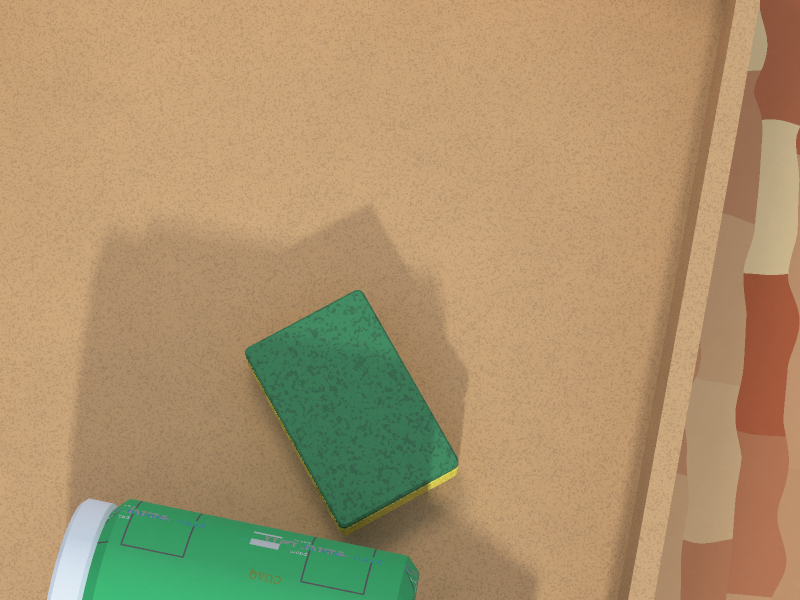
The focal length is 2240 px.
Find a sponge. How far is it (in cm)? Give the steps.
Position in the image: (352, 412)
Edge pixels: (302, 319), (403, 503)
Size in pixels = sqrt((403 - 302)^2 + (503 - 319)^2) = 210 px
Actual size ≈ 9.7 cm
Distance = focal length * actual size / size in pixels = 2240 * 9.7 / 210 = 103.5 cm
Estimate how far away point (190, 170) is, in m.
1.09
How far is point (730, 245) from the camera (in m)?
1.08
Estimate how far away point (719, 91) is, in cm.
102.2
